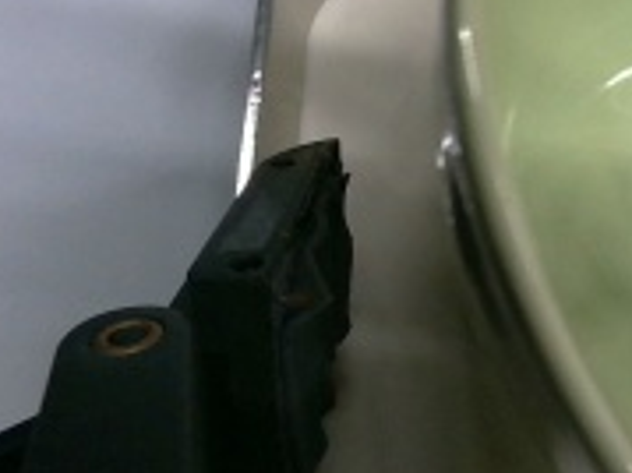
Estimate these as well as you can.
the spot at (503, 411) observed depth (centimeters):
11.3
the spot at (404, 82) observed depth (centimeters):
12.7
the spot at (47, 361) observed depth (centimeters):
10.8
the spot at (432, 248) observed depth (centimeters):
11.9
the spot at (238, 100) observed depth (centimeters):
12.3
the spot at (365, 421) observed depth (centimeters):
10.9
